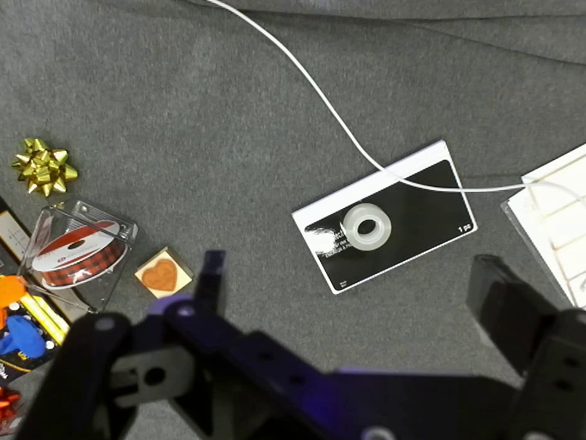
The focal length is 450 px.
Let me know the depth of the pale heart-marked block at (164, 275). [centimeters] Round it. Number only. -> 55
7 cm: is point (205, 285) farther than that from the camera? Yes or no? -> Yes.
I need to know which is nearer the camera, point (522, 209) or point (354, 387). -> point (354, 387)
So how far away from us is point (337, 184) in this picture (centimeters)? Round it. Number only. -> 55
